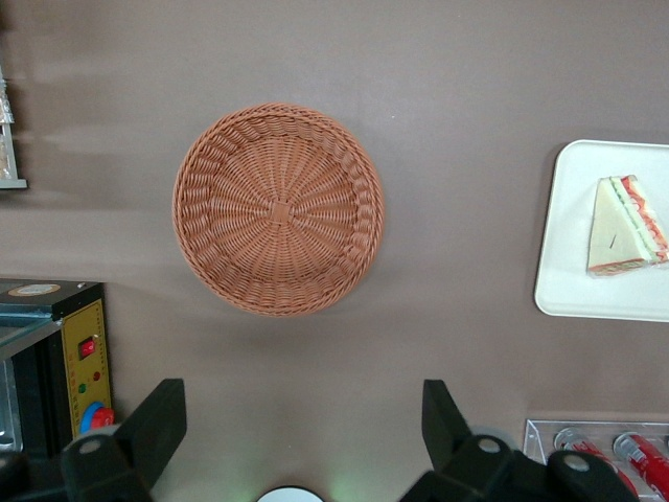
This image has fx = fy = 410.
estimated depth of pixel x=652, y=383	66.1 centimetres
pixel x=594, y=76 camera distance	56.9 centimetres
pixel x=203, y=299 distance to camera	64.1 centimetres
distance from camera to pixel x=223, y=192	59.4 centimetres
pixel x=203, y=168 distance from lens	56.6 centimetres
